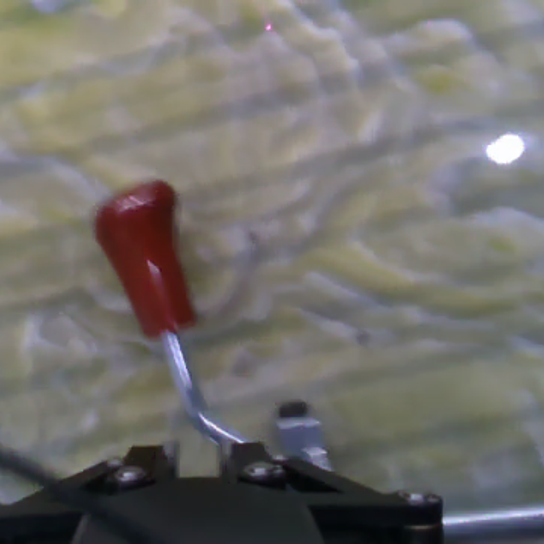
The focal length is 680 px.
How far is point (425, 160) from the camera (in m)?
0.37
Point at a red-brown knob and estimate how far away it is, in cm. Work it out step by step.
Location: (135, 225)
Endpoints: (131, 189), (155, 335)
Size in the image = √((155 - 131)² + (335 - 189)²) = 148 px
Actual size ≈ 7.2 cm
Distance from the camera = focal length × actual size / size in the image = 680 × 7.2 / 148 = 33.1 cm
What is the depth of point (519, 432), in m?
0.38
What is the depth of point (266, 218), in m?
0.38
